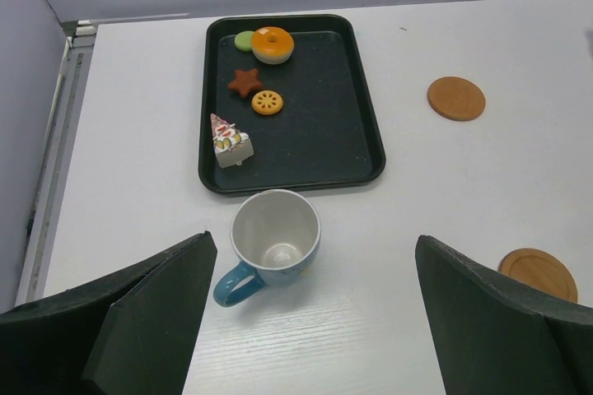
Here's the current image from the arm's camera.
**In the photo, compared with the black tray at (316, 141), is the blue cup at (275, 225) down or up?
1. up
2. down**
2

**fingertips past the blue cup at (275, 225) after moving the gripper 0.08 m forward?
1. No
2. Yes**
1

**Does a leftward translation of the gripper move it away from the blue cup at (275, 225)?
1. Yes
2. No**
2

**Should the robot move its gripper left or right to line up with the round cookie at (268, 102)?
1. left
2. right**
1

